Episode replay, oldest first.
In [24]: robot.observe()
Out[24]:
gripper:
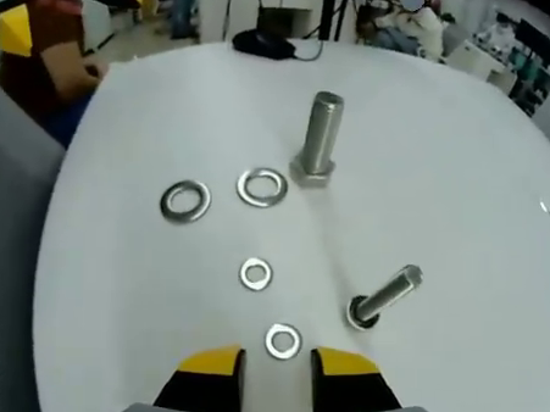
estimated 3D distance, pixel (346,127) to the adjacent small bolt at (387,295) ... 18.9 centimetres.
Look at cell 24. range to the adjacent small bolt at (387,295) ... 9.6 centimetres.
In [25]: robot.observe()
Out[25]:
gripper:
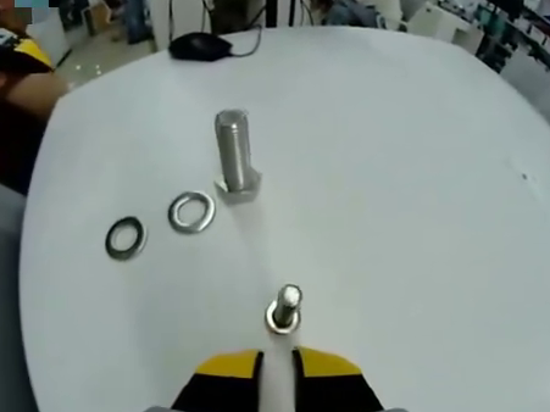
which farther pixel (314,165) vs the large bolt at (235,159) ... Pixel (314,165).
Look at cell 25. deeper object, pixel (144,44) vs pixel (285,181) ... Pixel (144,44).
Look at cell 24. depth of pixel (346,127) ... 24.3 centimetres.
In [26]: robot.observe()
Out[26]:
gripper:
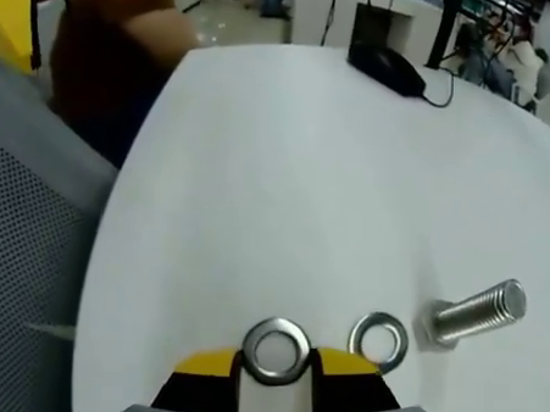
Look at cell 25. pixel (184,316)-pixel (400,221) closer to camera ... Pixel (184,316).
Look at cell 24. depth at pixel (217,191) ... 18.0 centimetres.
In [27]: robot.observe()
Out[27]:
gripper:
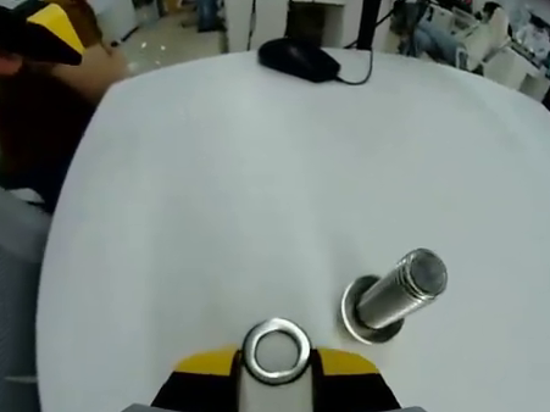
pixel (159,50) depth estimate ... 247.4 centimetres.
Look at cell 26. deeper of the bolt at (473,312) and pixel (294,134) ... Pixel (294,134).
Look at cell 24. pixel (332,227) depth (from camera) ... 16.8 centimetres.
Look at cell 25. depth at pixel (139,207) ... 18.4 centimetres.
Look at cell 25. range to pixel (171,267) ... 15.7 centimetres.
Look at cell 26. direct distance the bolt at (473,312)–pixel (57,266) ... 27.0 centimetres.
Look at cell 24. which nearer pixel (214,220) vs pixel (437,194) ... Pixel (214,220).
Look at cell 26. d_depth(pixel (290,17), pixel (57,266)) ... 252.6 centimetres.
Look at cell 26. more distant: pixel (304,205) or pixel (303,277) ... Pixel (304,205).
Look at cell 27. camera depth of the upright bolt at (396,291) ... 7.8 centimetres.
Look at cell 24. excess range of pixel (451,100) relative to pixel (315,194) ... 17.5 centimetres.
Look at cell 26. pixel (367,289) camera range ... 13.6 centimetres.
